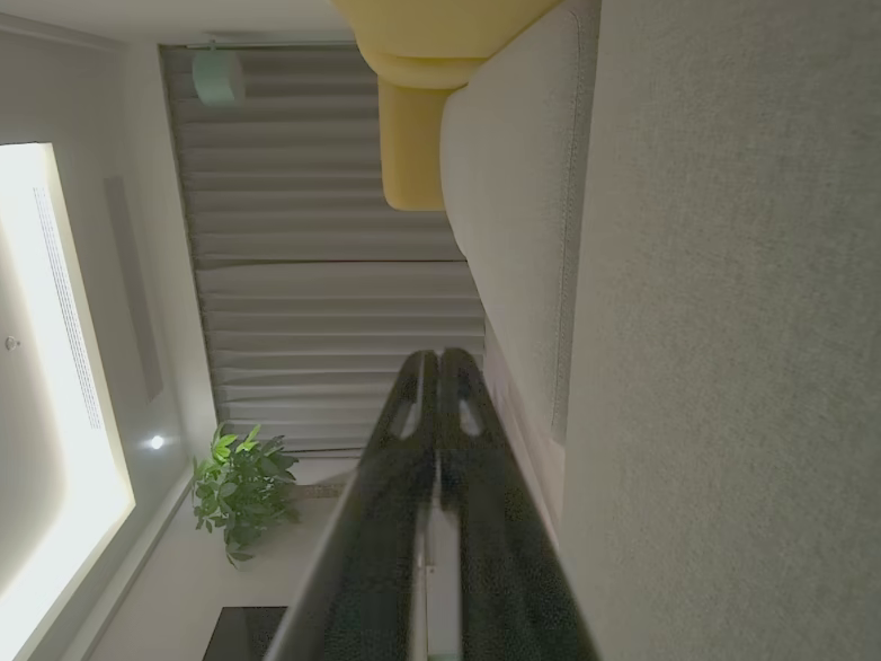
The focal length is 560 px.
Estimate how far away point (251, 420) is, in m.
4.384
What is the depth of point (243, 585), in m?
3.232
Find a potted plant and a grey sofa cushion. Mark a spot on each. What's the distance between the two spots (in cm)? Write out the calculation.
Potted plant: pixel (245, 482), depth ≈ 353.0 cm
Grey sofa cushion: pixel (515, 117), depth ≈ 76.3 cm
Gap in the image plane ≈ 184.4 cm
Depth gap = 353.0 − 76.3 = 276.7 cm
Distance = √(gap in the image plane² + depth gap²) = √(184.4² + 276.7²) = 332.5 cm
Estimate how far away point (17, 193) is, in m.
2.560
